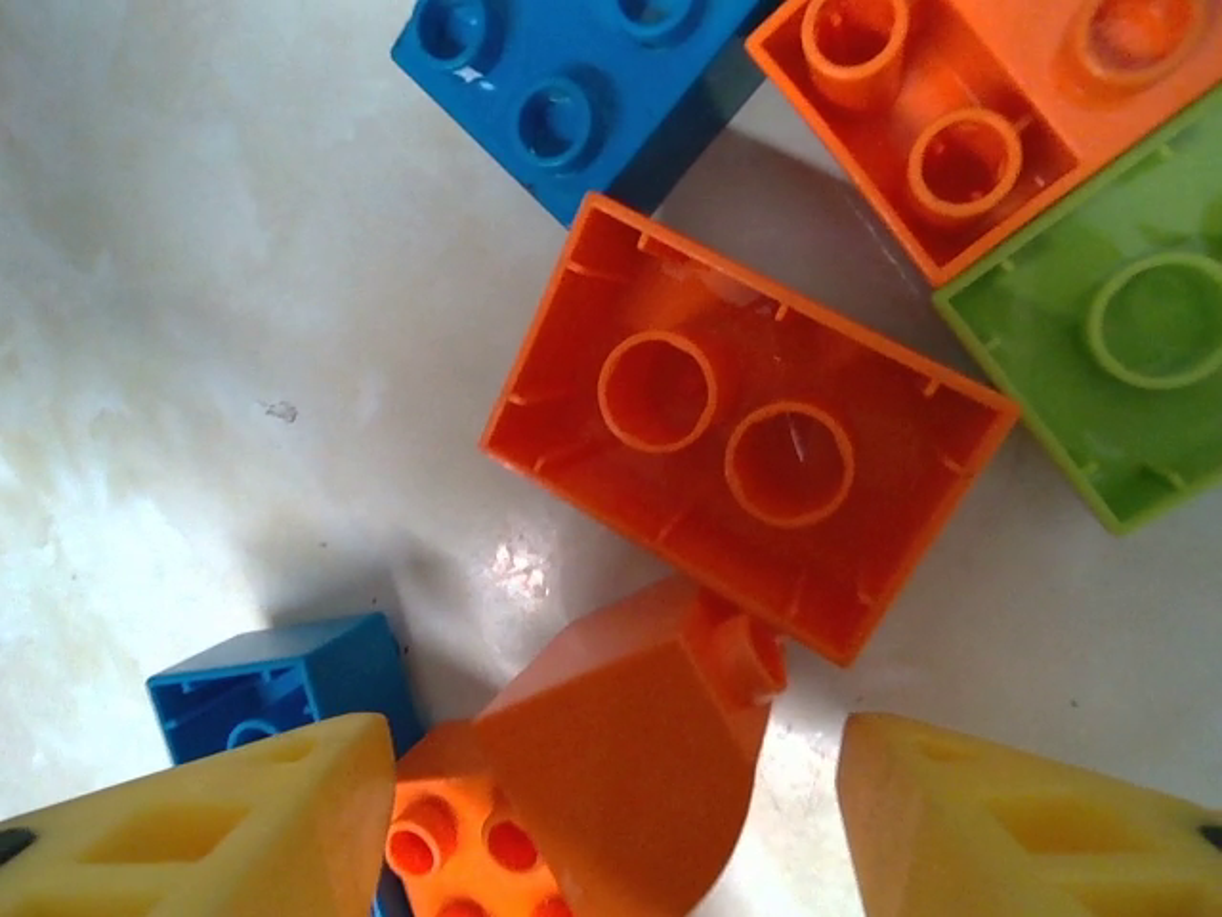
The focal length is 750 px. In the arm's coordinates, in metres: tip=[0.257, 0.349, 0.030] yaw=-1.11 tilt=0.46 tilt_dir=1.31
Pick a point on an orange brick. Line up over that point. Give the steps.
Orange brick: at (611, 776)
Going straight down, the gripper lands at: (616, 750)
Gap right in the image ≈ 0.004 m
Gap up in the image ≈ 0.005 m, after correcting for the viewing angle (in raw pixels, the point is below the landing spot)
Image right, in the arm's axes = (cos(yaw), sin(yaw)) = (cos(-1.11), sin(-1.11)) = (0.445, -0.896)
Image up, in the arm's axes = (-sin(yaw), cos(yaw)) = (0.896, 0.445)
Move = gap right × image right + gap up × image up = 0.004 × (0.445, -0.896) + 0.005 × (0.896, 0.445) = (0.006, -0.001) m
Target = tip + move = (0.257, 0.349) + (0.006, -0.001) = (0.263, 0.348) m
Length of the move = √(0.006² + (-0.001)²) = 0.006 m
Lined up before moving (within 0.02 m)? 0.006 < 0.02, so yes
